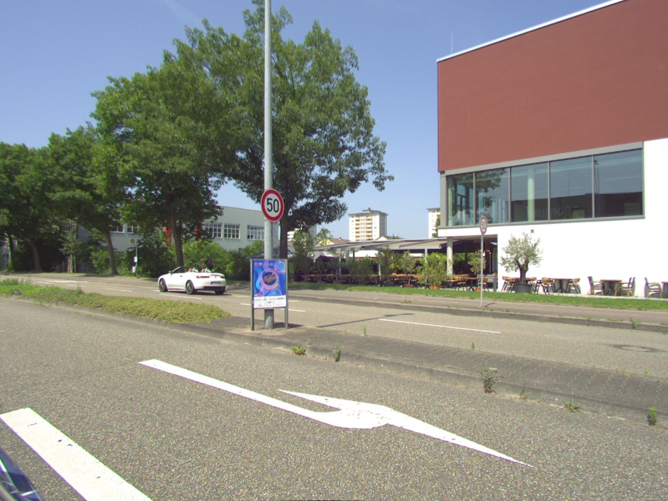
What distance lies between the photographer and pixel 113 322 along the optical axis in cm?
950

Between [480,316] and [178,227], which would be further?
[178,227]

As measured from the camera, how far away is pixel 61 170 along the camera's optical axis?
3625 centimetres

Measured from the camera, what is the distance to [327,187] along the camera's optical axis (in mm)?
20174

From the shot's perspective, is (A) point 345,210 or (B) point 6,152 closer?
(A) point 345,210

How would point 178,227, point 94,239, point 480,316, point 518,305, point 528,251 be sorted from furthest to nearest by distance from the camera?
point 94,239 → point 178,227 → point 528,251 → point 518,305 → point 480,316

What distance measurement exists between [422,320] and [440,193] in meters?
16.8

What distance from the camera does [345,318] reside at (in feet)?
37.5

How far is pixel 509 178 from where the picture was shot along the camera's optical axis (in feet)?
78.5

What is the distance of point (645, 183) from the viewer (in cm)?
2002

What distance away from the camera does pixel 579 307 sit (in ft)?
45.2

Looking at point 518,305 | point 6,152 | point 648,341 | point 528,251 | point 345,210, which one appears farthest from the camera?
point 6,152

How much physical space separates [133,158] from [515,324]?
81.4ft

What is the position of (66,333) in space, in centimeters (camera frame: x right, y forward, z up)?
(-532, 818, -161)

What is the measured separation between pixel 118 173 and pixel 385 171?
58.0 ft

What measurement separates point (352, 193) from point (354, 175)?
94cm

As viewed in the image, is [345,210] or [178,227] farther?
[178,227]

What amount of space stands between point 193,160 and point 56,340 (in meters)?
13.5

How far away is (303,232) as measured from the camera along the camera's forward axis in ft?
88.9

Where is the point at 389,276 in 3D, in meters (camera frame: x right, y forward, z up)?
(3.32, 24.83, -1.50)

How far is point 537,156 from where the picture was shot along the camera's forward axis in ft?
75.5

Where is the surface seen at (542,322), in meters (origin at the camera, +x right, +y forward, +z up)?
(5.87, 11.82, -1.98)

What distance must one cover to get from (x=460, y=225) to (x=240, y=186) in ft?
49.5
